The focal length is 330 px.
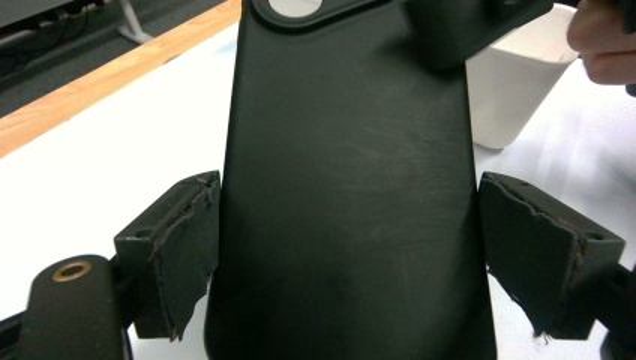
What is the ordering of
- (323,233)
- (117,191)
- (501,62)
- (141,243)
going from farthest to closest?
(117,191) > (501,62) > (323,233) > (141,243)

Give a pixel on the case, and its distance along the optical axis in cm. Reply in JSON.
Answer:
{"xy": [348, 188], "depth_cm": 9.6}

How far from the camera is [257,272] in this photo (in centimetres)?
9.2

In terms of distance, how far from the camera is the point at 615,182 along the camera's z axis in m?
0.277

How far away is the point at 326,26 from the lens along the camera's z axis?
117mm

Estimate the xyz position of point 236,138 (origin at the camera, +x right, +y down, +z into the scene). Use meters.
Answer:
(-0.026, -0.013, 0.104)

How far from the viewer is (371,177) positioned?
97mm

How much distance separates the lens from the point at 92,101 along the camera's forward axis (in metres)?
0.379

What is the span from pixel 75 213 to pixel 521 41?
1.365 ft

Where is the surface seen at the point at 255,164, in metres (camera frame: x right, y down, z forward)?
(-0.019, -0.005, 0.100)

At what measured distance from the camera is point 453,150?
0.321 ft

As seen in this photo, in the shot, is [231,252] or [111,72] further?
[111,72]

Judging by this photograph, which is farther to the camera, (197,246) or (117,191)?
(117,191)

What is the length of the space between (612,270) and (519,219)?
1.9cm

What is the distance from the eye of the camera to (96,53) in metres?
1.577

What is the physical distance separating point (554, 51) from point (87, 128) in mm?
442

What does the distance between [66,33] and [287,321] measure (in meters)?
2.207

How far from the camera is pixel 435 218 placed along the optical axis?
0.093 meters
